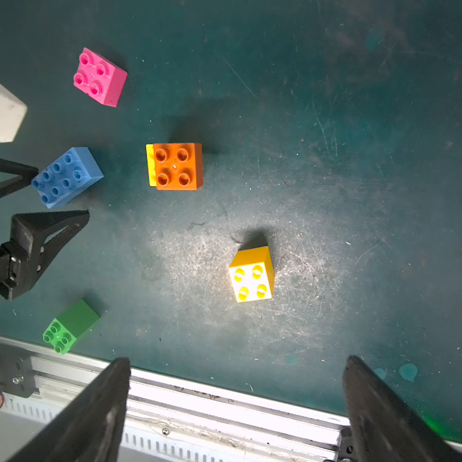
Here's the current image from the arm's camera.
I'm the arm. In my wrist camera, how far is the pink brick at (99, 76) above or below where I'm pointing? 10 cm up
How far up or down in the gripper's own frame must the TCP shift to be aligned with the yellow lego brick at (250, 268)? 4 cm down
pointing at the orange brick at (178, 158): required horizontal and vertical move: 4 cm to the left / 5 cm up
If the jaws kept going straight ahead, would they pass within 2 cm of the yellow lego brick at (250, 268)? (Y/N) N
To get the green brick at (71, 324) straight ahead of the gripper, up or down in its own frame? down
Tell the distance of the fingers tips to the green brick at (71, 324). ~27 cm
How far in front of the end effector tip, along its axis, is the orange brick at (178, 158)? ~12 cm
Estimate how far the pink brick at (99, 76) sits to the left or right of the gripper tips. 11 cm to the left
